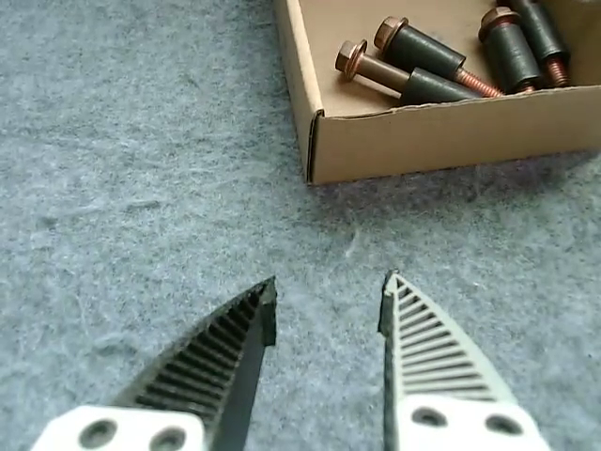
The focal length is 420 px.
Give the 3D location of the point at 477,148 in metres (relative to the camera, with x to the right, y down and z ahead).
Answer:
(0.076, -0.033, 0.183)

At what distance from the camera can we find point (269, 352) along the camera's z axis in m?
0.16

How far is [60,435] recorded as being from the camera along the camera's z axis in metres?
0.07

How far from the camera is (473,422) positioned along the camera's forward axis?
7.5cm

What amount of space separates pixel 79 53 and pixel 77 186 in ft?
0.27

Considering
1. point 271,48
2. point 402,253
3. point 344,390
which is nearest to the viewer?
point 344,390

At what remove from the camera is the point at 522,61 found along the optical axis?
0.656 ft

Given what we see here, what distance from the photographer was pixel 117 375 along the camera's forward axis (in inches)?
6.24

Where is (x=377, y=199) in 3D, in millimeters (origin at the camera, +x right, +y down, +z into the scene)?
(34, -12, 189)

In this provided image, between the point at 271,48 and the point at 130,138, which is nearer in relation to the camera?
the point at 130,138

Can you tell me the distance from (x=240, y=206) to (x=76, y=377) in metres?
0.09

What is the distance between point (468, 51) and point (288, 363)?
0.595 ft

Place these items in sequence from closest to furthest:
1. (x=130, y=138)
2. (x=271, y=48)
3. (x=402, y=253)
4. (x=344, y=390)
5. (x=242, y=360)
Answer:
(x=242, y=360) → (x=344, y=390) → (x=402, y=253) → (x=130, y=138) → (x=271, y=48)

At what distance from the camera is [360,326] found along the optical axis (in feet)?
0.55

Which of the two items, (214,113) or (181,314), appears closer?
(181,314)

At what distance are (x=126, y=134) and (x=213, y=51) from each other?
0.214ft

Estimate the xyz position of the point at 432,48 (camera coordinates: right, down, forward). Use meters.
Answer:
(0.062, -0.083, 0.200)

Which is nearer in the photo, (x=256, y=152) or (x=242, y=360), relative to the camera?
(x=242, y=360)

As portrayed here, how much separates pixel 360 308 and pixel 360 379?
26mm

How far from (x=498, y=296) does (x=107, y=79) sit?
0.21m

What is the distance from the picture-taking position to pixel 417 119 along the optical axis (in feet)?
0.51

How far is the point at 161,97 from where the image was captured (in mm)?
211

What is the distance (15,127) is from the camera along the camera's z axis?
0.20 metres
